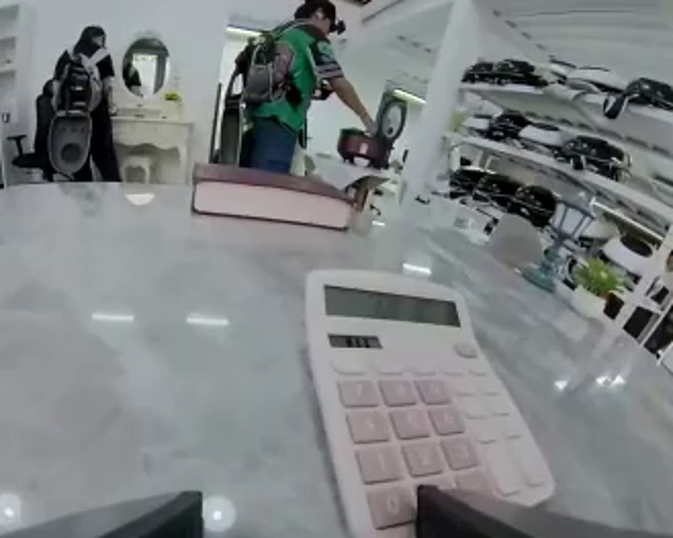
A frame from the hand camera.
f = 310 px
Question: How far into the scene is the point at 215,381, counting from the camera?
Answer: 14.4 cm

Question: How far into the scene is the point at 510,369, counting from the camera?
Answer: 23.3 cm

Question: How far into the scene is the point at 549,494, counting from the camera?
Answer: 11.3 cm

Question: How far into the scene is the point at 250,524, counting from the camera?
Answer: 8.3 cm

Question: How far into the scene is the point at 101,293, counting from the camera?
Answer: 18.4 cm

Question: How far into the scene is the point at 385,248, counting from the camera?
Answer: 44.2 cm

